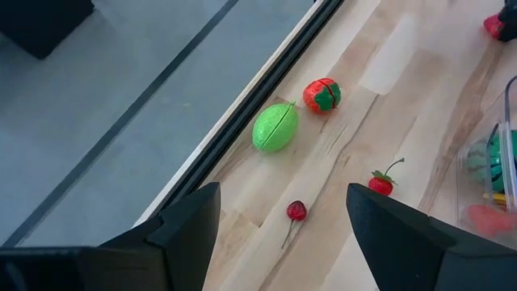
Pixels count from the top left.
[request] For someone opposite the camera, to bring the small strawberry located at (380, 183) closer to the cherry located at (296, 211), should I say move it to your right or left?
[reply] right
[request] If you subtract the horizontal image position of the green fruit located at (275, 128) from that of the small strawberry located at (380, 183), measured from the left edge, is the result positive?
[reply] yes
